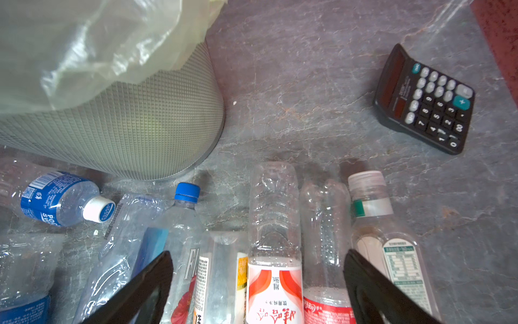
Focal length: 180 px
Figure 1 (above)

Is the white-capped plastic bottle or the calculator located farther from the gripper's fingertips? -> the calculator
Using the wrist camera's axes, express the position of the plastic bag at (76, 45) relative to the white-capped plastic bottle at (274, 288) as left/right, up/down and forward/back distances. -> left by 0.092 metres, up by 0.162 metres, back by 0.105 metres
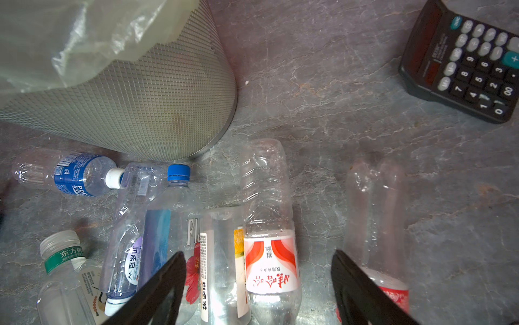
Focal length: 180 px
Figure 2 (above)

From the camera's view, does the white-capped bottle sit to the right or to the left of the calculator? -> left
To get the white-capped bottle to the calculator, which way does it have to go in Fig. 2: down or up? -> up
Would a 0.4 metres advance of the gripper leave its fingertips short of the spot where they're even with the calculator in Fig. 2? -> no
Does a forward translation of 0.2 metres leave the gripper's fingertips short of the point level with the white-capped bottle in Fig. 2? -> no
